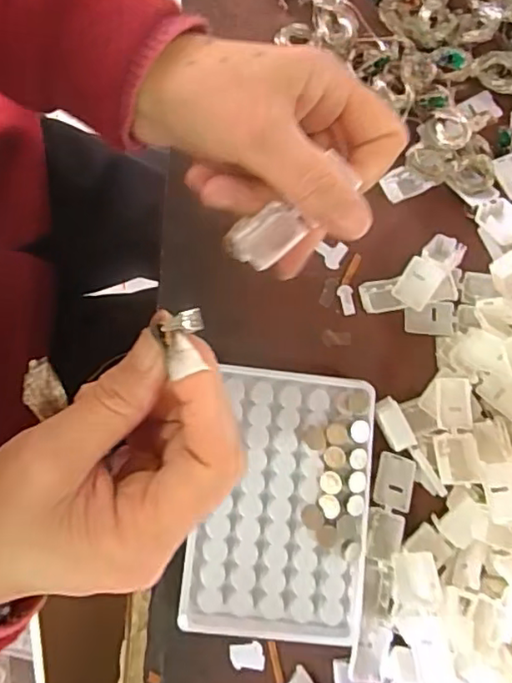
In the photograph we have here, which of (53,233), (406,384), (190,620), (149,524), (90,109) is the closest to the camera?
(149,524)

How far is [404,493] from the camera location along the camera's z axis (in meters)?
0.362

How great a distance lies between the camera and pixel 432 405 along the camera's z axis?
0.353 m

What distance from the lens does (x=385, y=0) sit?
0.339 metres

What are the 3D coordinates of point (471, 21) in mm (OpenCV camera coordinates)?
(140, -210, 356)

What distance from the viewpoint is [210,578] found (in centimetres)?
33.4

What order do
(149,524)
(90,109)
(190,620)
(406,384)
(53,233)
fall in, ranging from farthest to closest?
1. (53,233)
2. (406,384)
3. (190,620)
4. (90,109)
5. (149,524)

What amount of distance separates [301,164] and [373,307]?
15.9cm

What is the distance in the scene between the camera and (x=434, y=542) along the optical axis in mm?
359

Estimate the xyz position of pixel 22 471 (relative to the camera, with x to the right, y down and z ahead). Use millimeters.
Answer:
(-80, 41, 203)

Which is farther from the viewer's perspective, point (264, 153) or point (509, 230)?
point (509, 230)

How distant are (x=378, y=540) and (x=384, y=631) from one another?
0.044 m

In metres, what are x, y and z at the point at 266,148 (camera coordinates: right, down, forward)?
(0.004, -0.076, 0.214)

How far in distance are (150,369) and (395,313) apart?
19.9 centimetres

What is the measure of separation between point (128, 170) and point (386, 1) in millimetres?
228

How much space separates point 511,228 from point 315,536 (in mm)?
205

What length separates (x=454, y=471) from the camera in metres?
0.350

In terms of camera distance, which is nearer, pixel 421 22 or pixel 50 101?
pixel 50 101

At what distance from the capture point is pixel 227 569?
0.339m

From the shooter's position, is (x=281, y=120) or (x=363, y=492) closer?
(x=281, y=120)

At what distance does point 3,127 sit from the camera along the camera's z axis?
39.6 centimetres

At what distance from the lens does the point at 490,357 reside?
13.53 inches
